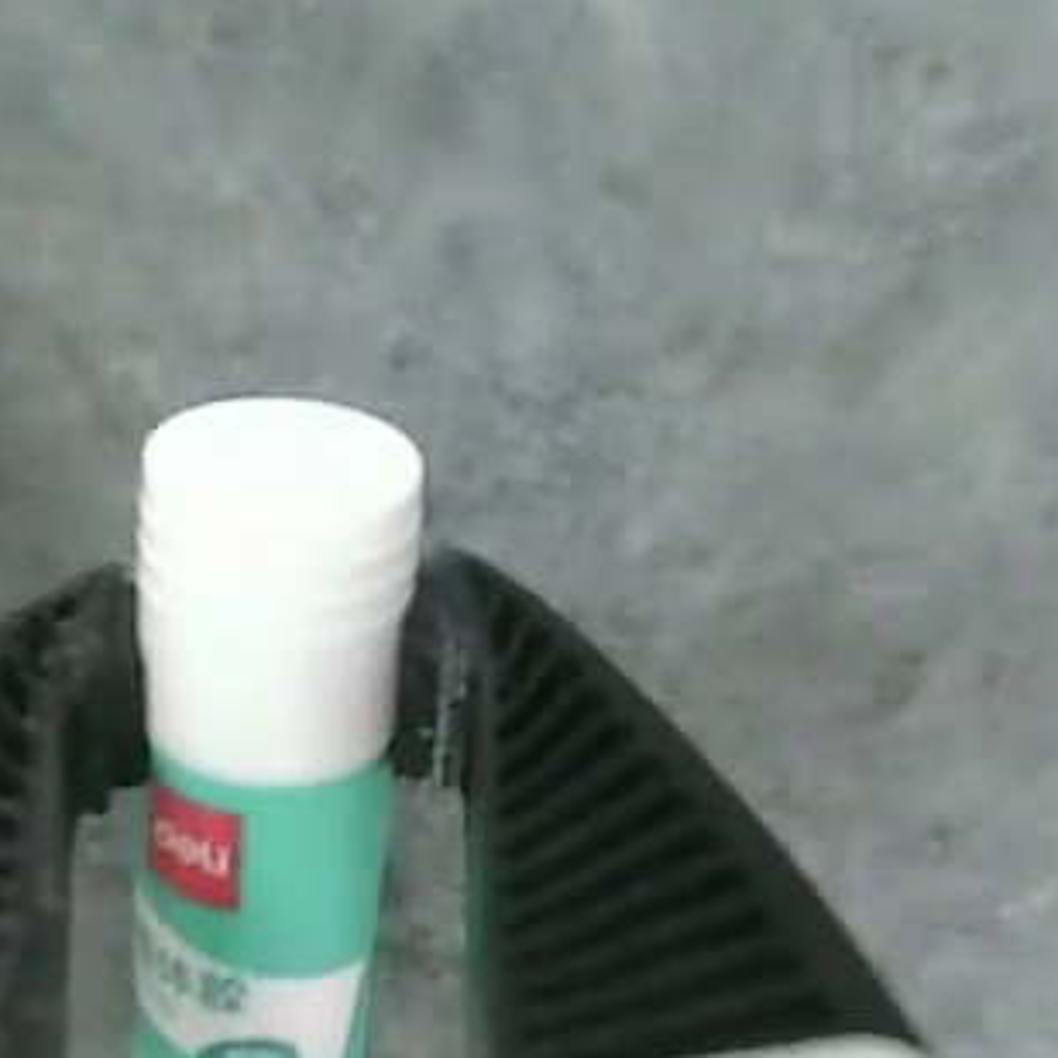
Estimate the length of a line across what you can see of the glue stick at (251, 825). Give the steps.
Physical span ≈ 1.9 cm
Edge pixels: (148, 824), (385, 828)
Span in the image = sqrt((385 - 148)^2 + (828 - 824)^2) = 237 px
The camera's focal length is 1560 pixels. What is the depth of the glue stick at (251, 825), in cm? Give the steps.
Distance from the camera = focal length * physical span / span in the image = 1560 * 1.9 / 237 = 12.5 cm
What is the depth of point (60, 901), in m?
0.097
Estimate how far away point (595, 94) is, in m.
0.122
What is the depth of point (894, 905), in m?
0.144
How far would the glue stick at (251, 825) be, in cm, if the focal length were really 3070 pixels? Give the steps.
Distance from the camera = focal length * physical span / span in the image = 3070 * 1.9 / 237 = 24.6 cm
